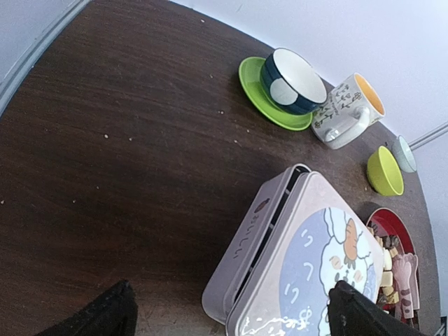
The vertical direction in the image that takes the gripper toward the mug at (352, 108) is up.
Best lateral move for the gripper to clear the mug at (352, 108): left.
Measured from the gripper's fingertips, the closer of the green bowl at (385, 176) and the lid at (319, 246) is the lid.
the depth move for the lid at (319, 246) to reach the mug at (352, 108), relative to the camera, is farther
